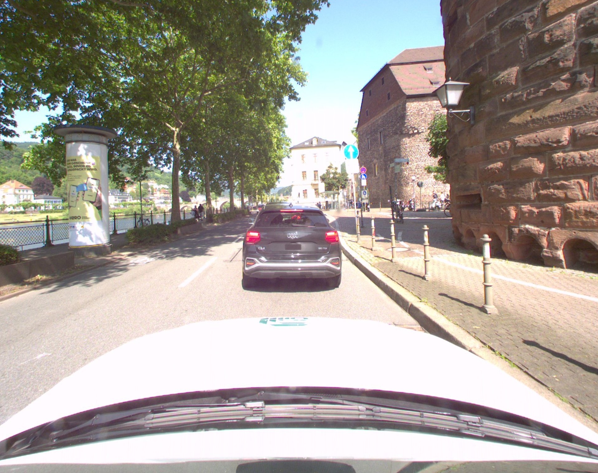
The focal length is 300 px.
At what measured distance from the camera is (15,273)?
6.25 meters

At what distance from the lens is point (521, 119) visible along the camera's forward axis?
5.58m

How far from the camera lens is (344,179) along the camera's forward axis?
43.8 m

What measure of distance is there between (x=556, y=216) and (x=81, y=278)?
9798 mm

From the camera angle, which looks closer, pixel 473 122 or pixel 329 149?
pixel 473 122

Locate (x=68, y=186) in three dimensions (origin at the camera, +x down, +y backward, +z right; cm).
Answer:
(-162, -938, -771)

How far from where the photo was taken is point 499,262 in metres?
6.10

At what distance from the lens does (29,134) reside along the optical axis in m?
16.7

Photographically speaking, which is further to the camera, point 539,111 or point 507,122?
point 507,122

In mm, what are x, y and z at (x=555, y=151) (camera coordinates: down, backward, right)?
(-1434, -5240, 4290)

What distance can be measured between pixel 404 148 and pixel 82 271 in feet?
130

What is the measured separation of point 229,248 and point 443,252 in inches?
253

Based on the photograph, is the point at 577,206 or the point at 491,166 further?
the point at 491,166

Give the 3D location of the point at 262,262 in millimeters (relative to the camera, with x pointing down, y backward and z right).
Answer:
(412, -5068, -629)

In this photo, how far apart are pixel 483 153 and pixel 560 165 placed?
1462 millimetres

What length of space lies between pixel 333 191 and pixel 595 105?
31363 mm

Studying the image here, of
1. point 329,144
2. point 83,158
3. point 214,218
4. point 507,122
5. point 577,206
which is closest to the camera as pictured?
point 577,206

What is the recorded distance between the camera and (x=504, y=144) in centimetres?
594

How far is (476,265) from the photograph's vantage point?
592 cm

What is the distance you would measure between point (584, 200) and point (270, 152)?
33415mm

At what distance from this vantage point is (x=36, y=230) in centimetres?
1154

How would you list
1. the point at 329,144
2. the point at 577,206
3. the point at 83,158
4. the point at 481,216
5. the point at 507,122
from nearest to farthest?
the point at 577,206
the point at 507,122
the point at 481,216
the point at 83,158
the point at 329,144

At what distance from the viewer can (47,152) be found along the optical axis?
16482 mm
